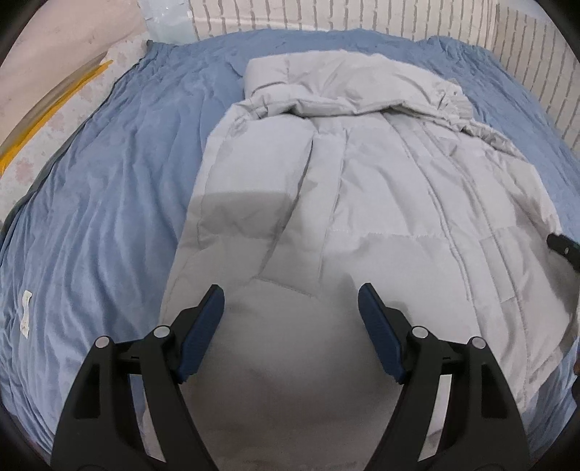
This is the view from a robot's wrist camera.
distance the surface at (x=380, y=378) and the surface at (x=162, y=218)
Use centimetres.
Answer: Around 25.6 cm.
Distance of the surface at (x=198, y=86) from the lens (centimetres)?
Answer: Around 46.6 cm.
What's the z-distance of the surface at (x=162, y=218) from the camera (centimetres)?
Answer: Around 22.8 cm.
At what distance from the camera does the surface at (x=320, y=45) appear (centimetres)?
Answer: Around 62.4 cm.
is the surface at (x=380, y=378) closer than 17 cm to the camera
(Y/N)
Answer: Y.
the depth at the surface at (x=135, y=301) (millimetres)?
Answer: Around 176 mm.
